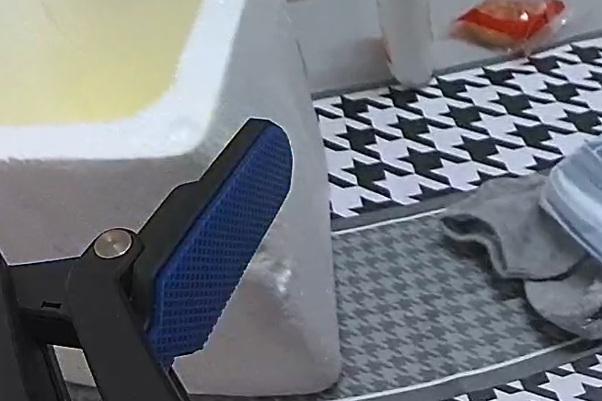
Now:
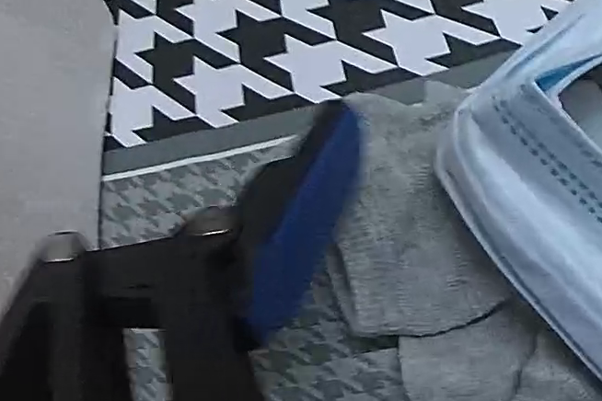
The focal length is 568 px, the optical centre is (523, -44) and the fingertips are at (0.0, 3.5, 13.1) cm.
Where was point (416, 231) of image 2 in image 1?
[530, 232]
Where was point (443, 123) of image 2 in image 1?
[541, 184]
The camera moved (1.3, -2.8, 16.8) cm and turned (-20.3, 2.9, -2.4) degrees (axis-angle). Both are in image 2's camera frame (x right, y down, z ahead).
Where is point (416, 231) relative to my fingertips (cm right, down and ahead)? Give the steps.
Same point in image 1: (530, 232)
Lens distortion: too large to triangulate
Estimated depth ≈ 12.7 cm
Right of the camera ≈ -2.6 cm
Down from the camera ≈ 6.8 cm
From the fingertips = (right, down, depth) - fingertips = (-2.6, 6.8, 12.7) - (0.0, 3.5, 13.1) = (-2.6, 3.3, -0.4) cm
Between the fingers? no
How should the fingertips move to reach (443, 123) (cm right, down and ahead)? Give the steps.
Same point in image 1: (541, 184)
Lens distortion: too large to triangulate
Estimated depth ≈ 14.8 cm
Right of the camera ≈ -2.2 cm
Down from the camera ≈ 4.5 cm
From the fingertips = (right, down, depth) - fingertips = (-2.2, 4.5, 14.8) - (0.0, 3.5, 13.1) = (-2.2, 1.0, 1.7) cm
Between the fingers? maybe
